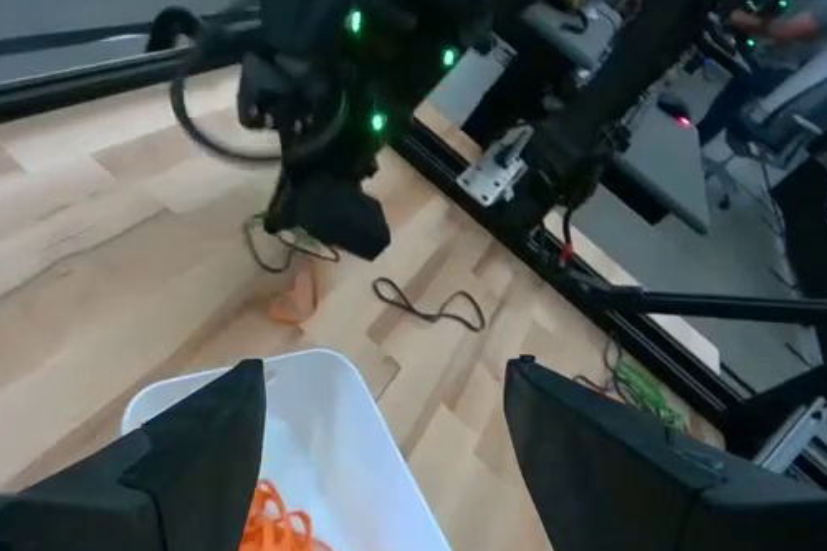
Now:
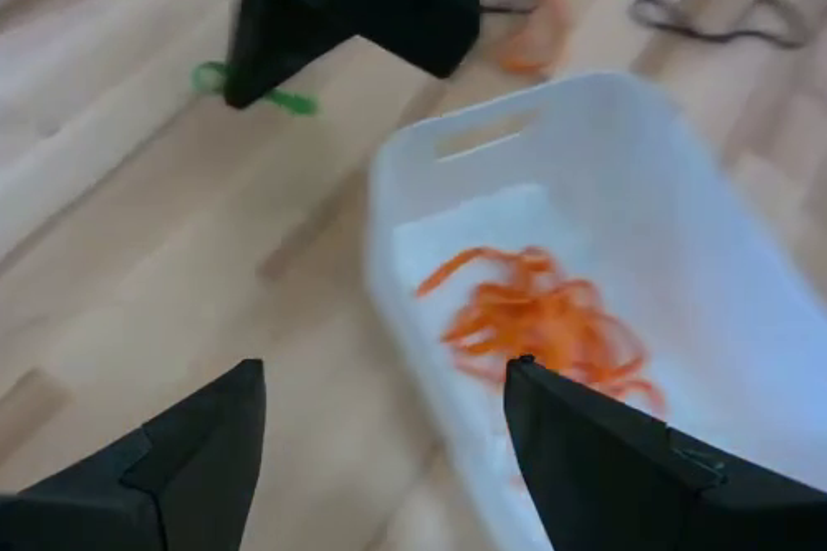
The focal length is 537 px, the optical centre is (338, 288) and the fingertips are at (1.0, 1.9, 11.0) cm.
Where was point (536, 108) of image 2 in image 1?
[277, 370]
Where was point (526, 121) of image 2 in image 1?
[271, 377]
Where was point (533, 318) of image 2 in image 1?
[256, 545]
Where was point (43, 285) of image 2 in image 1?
out of view
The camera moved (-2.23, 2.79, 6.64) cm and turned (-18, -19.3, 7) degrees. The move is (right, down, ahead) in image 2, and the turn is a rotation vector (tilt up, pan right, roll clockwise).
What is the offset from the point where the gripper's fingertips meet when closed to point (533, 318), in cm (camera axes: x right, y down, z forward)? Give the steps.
Match in image 1: (256, 545)
Lens distortion: small
With the camera's turn undone = (256, 545) rotated by (18, 19.3, -7) degrees = (459, 357)
Shift in x = 459 - 533 = -74 px
Pixels from centre = 459 - 338 = 121 px
Depth = (focal length · move right - pixels from centre · move ahead) / shift = (537 · (-2.23) - 121 · 6.64) / (-74) = (-1197.51 - 803.44) / (-74) = -2000.95 / (-74) = 27.0 cm
Right of the camera = (x - centre x) · depth / focal length = (533 - 338) · 27.0 / 537 = 9.8 cm
Down from the camera = (y - centre y) · depth / focal length = (318 - 288) · 27.0 / 537 = 1.5 cm
Offset = (right, down, depth) - fingertips = (9.8, 1.5, 27.0) - (1.0, 1.9, 11.0) = (8.8, -0.4, 16.0) cm
Between the fingers? no
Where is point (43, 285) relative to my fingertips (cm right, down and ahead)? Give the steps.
Match in image 1: out of view, so can't triangulate
Estimated depth ≈ 24.9 cm
Right of the camera = (x - centre x) · depth / focal length = (43 - 338) · 24.9 / 537 = -13.7 cm
Down from the camera = (y - centre y) · depth / focal length = (285 - 288) · 24.9 / 537 = -0.1 cm
Offset = (right, down, depth) - fingertips = (-13.7, -0.1, 24.9) - (1.0, 1.9, 11.0) = (-14.7, -2.0, 13.9) cm
Between the fingers? no
